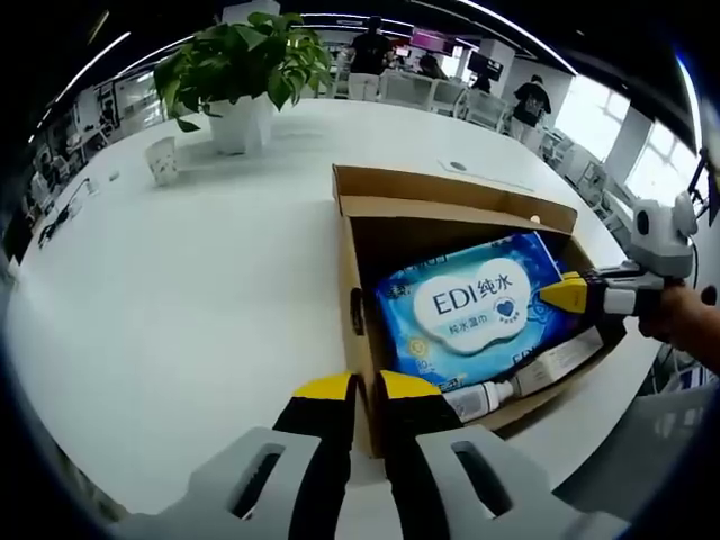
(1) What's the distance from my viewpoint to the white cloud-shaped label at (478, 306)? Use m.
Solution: Approximately 0.175 metres
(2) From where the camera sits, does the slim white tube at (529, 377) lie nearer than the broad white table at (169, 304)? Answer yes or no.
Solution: Yes
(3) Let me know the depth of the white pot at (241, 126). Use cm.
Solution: Approximately 34.8 centimetres
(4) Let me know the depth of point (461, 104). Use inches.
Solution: Approximately 84.0 inches
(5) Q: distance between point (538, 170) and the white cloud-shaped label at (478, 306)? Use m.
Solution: Approximately 0.837 metres
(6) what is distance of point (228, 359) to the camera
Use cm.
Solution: Approximately 17.2 centimetres
